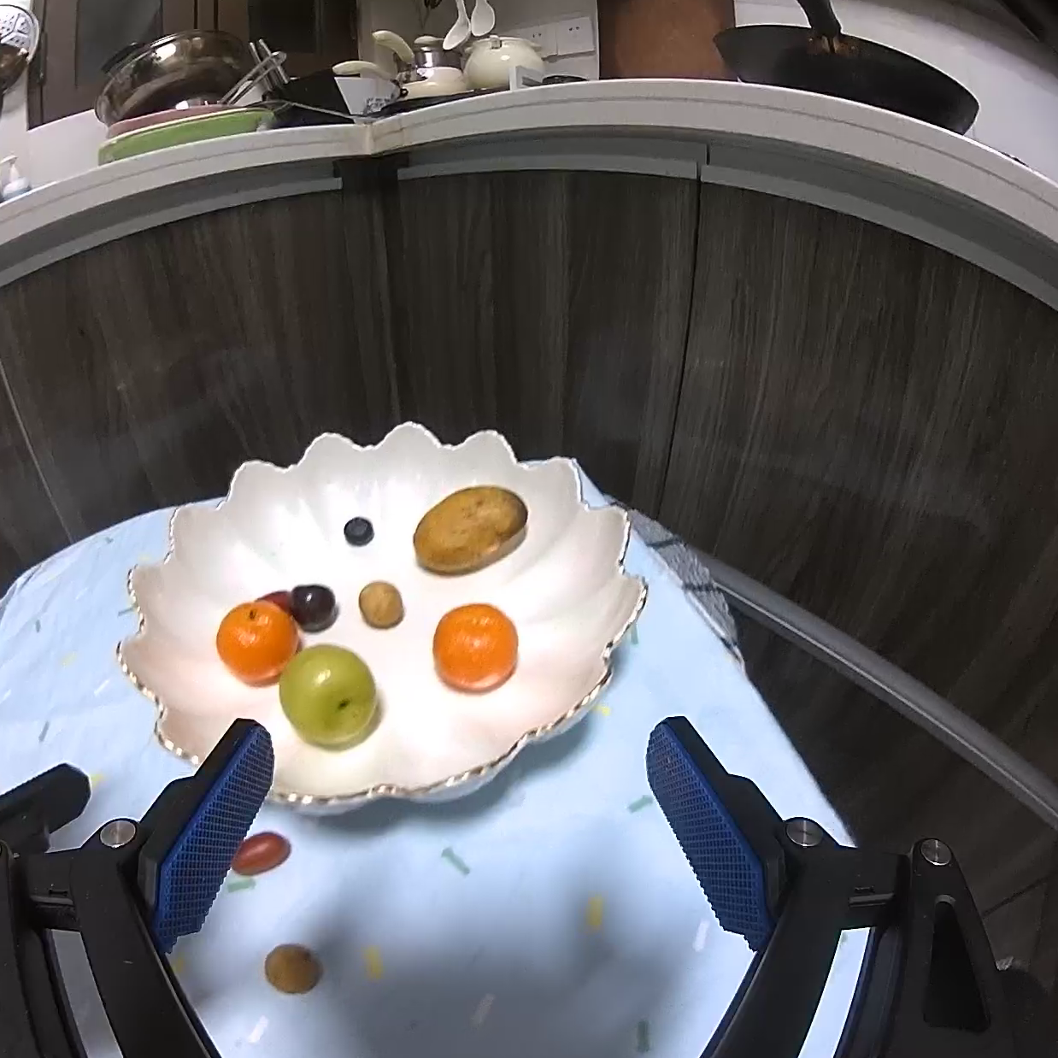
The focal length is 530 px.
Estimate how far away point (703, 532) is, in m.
0.42
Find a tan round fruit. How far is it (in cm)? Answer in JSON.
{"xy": [382, 607], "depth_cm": 30.5}
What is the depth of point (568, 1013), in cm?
15.4
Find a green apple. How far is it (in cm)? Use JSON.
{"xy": [325, 684], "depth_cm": 23.4}
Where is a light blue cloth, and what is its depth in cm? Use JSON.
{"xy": [567, 969], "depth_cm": 17.0}
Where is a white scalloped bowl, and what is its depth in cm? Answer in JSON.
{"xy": [439, 742], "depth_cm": 25.4}
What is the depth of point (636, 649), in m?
0.30
